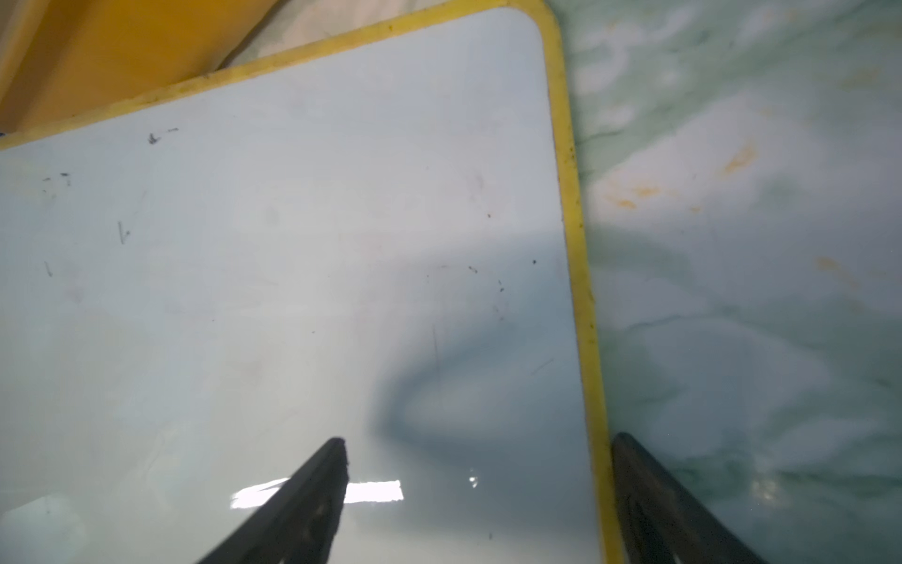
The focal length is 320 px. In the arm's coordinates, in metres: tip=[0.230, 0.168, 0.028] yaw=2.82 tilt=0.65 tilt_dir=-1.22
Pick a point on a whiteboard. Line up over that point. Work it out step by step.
Whiteboard: pixel (292, 243)
Spot straight below the gripper: (490, 431)
Error right in the image ~ -0.074 m
Error up in the image ~ 0.063 m
Image right, in the arm's axes = (cos(yaw), sin(yaw)) = (cos(2.82), sin(2.82)) = (-0.949, 0.316)
Image up, in the arm's axes = (-sin(yaw), cos(yaw)) = (-0.316, -0.949)
Move = error right * image right + error up * image up = -0.074 * (-0.949, 0.316) + 0.063 * (-0.316, -0.949) = (0.050, -0.083) m
Goal = tip + move = (0.230, 0.168) + (0.050, -0.083) = (0.280, 0.085) m
Length of the move = sqrt(0.050**2 + (-0.083)**2) = 0.097 m
Lined up before the move (within 0.02 m)? 0.097 >= 0.02, so no
